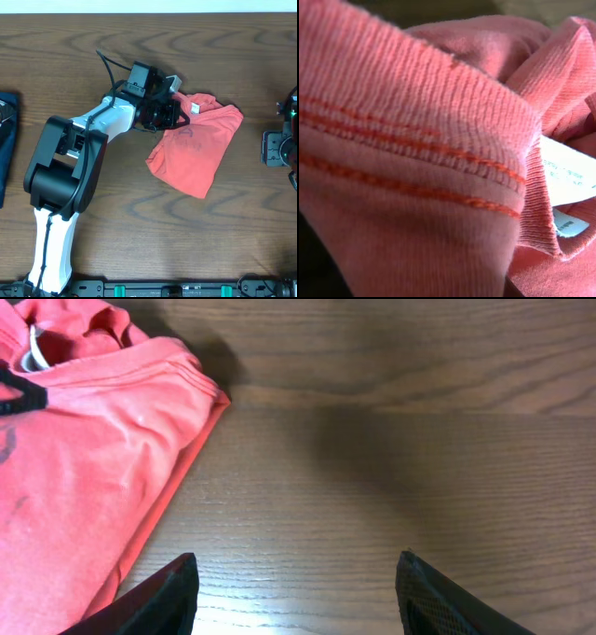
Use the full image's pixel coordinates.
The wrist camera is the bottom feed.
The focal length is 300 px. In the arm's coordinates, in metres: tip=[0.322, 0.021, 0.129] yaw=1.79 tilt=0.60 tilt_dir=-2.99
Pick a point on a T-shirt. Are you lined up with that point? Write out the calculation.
T-shirt: pixel (84, 439)
Spot straight below the gripper: (288, 542)
Gap right in the image ≈ -0.151 m
Gap up in the image ≈ 0.074 m
Image right, in the arm's axes = (cos(yaw), sin(yaw)) = (cos(1.79), sin(1.79)) = (-0.217, 0.976)
Image up, in the arm's axes = (-sin(yaw), cos(yaw)) = (-0.976, -0.217)
Move = gap right * image right + gap up * image up = -0.151 * (-0.217, 0.976) + 0.074 * (-0.976, -0.217) = (-0.039, -0.163) m
New position = tip + move = (0.322, 0.021) + (-0.039, -0.163) = (0.283, -0.142) m
Distance to move = sqrt((-0.039)^2 + (-0.163)^2) = 0.168 m
Lined up (within 0.02 m)? 0.168 >= 0.02, so no
